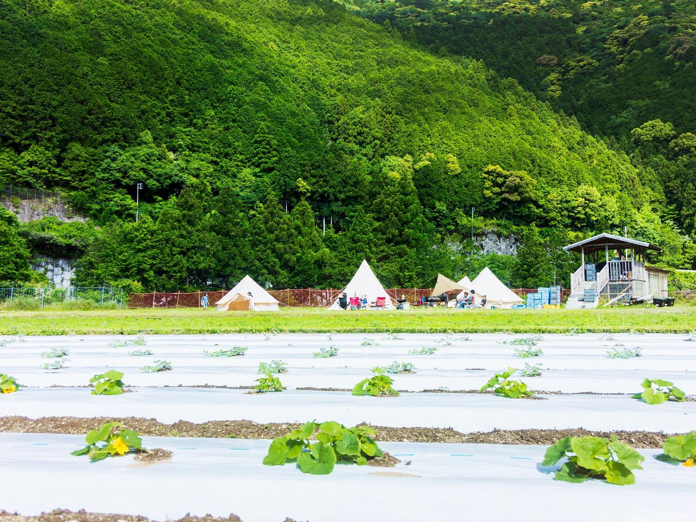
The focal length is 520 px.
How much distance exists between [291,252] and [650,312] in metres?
25.6

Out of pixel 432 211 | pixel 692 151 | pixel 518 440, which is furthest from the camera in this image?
pixel 692 151

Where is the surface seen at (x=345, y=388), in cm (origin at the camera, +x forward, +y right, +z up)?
(690, -3, -171)

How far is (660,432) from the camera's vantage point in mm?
4375

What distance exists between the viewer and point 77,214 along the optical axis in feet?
158

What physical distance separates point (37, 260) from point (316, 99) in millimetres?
43826

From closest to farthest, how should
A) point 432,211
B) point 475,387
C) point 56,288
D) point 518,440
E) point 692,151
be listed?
1. point 518,440
2. point 475,387
3. point 56,288
4. point 432,211
5. point 692,151

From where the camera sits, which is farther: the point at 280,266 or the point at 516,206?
the point at 516,206

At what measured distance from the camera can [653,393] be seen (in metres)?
5.37

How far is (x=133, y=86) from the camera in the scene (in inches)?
2360

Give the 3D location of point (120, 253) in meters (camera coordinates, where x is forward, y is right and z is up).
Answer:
(38.46, -16.50, 0.54)

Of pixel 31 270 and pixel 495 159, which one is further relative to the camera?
pixel 495 159

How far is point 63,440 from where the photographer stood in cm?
452

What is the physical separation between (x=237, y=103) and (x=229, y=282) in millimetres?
34681

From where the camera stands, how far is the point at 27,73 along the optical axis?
174ft

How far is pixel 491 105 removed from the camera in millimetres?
75497

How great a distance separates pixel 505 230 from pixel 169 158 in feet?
121

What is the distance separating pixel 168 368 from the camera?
27.9ft

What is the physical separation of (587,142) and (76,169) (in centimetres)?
6393

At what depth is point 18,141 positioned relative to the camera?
1965 inches

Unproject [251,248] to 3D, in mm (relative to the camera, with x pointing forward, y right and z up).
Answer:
(40166, -7385, 987)

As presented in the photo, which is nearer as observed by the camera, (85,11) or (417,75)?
(85,11)

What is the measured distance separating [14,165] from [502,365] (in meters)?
50.2
